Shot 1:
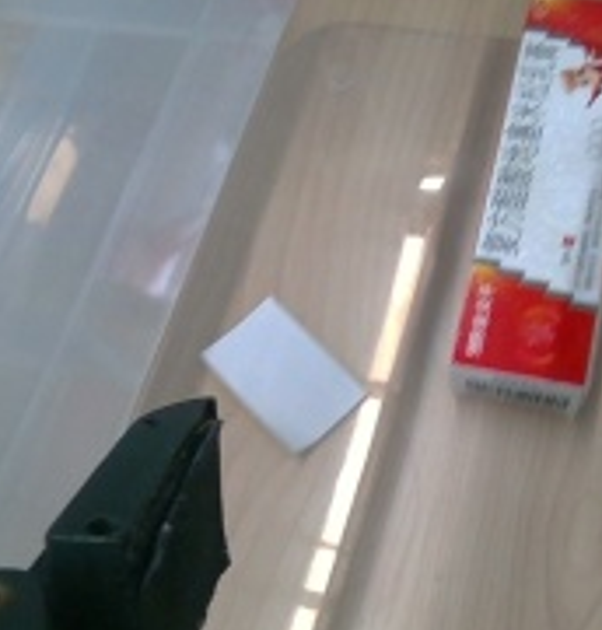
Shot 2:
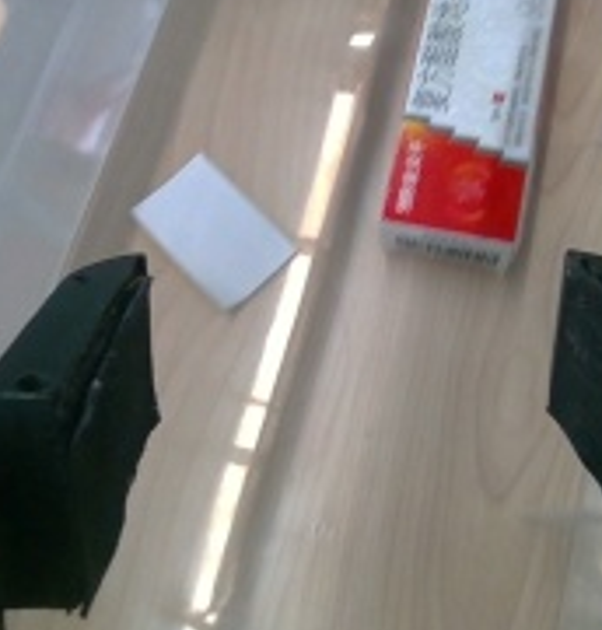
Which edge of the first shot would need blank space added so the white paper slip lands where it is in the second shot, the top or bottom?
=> bottom
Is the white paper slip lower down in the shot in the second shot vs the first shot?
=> no
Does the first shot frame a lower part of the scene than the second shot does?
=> no
